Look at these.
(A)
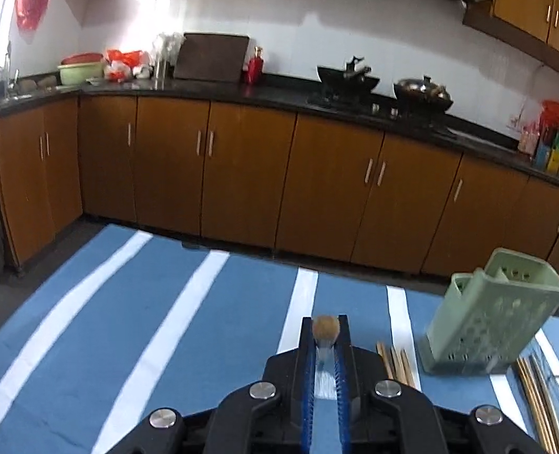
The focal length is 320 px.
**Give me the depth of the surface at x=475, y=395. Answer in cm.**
The surface at x=475, y=395 sits about 28.1 cm away.

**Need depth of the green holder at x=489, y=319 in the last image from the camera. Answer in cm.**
It's roughly 26.5 cm from the lens.

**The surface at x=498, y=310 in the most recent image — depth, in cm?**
The camera is 25.8 cm from the surface at x=498, y=310 in the most recent image.

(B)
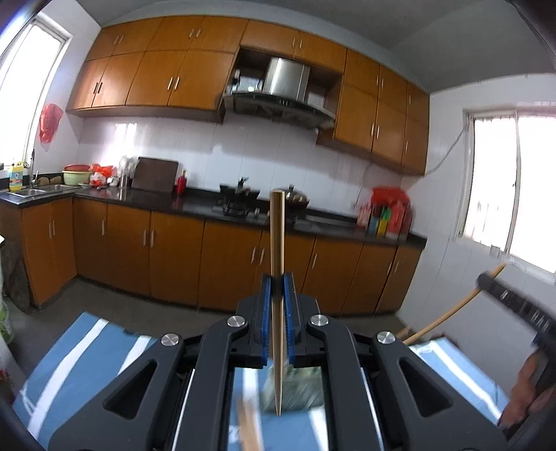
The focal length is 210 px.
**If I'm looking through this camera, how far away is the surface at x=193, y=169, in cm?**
175.7 cm from the camera.

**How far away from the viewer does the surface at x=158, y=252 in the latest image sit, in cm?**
Somewhere near 129.9 cm.

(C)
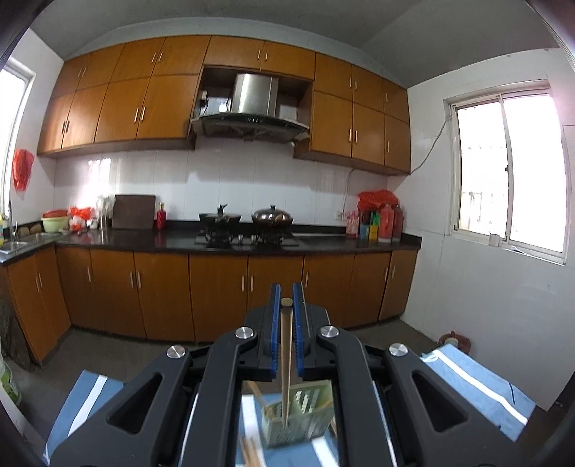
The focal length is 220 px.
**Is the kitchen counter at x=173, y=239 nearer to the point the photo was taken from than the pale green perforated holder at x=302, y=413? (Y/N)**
N

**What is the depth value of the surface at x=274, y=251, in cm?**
143.8 cm or so.

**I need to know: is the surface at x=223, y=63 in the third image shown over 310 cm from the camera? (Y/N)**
N

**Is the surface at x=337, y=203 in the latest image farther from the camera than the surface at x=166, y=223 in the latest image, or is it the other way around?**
The surface at x=337, y=203 in the latest image, I'd say.

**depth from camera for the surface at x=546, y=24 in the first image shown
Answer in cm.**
I'd estimate 103.0 cm.

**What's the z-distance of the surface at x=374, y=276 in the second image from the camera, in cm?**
The surface at x=374, y=276 in the second image sits about 167.7 cm away.

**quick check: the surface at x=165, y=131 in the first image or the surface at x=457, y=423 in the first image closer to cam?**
Pretty sure it's the surface at x=457, y=423 in the first image.

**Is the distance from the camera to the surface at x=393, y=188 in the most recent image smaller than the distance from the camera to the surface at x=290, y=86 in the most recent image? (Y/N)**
N

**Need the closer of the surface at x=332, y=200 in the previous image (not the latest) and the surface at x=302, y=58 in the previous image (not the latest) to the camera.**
Going with the surface at x=302, y=58 in the previous image (not the latest).

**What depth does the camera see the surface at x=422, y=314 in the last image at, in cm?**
Depth: 171.8 cm.

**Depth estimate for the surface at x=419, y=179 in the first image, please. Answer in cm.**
It's about 135.4 cm away.

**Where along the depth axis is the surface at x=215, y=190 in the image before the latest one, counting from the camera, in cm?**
The camera is 183.7 cm from the surface at x=215, y=190 in the image before the latest one.

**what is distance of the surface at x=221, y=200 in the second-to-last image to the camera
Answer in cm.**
I'd say 179.6 cm.

